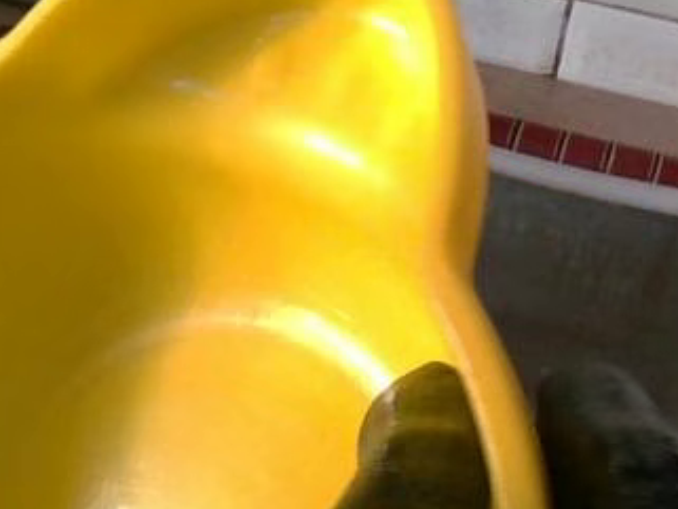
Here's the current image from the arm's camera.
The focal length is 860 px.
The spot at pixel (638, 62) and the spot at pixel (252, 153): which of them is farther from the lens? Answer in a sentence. Comparing the spot at pixel (638, 62) with the spot at pixel (252, 153), the object at greater depth is the spot at pixel (638, 62).
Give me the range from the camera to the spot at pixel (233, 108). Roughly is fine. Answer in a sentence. The depth of the spot at pixel (233, 108) is 12 centimeters.
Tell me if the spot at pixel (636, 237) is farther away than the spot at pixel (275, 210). Yes
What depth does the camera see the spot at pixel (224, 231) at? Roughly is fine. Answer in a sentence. The distance from the camera to the spot at pixel (224, 231) is 13 centimeters.
